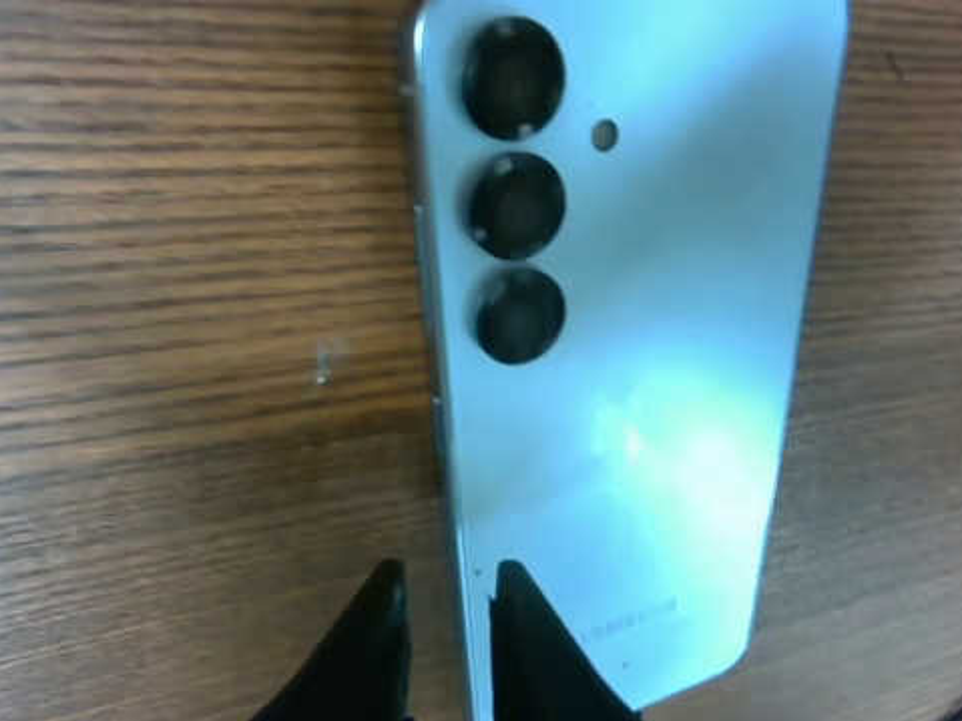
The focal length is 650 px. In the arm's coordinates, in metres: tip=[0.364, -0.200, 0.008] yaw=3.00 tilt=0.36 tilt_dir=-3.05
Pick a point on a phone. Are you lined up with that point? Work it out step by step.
Phone: at (619, 119)
Spot straight below the gripper: (418, 521)
Error right in the picture ≈ 0.028 m
Error up in the picture ≈ 0.065 m
Picture right, in the arm's axes = (cos(yaw), sin(yaw)) = (cos(3.00), sin(3.00)) = (-0.990, 0.141)
Picture up, in the arm's axes = (-sin(yaw), cos(yaw)) = (-0.141, -0.990)
Move = error right × picture right + error up × picture up = 0.028 × (-0.990, 0.141) + 0.065 × (-0.141, -0.990) = (-0.037, -0.060) m
Target = tip + move = (0.364, -0.200) + (-0.037, -0.060) = (0.327, -0.260) m
Distance to move = √((-0.037)² + (-0.060)²) = 0.070 m
Lined up (within 0.02 m)? 0.070 ≥ 0.02, so no
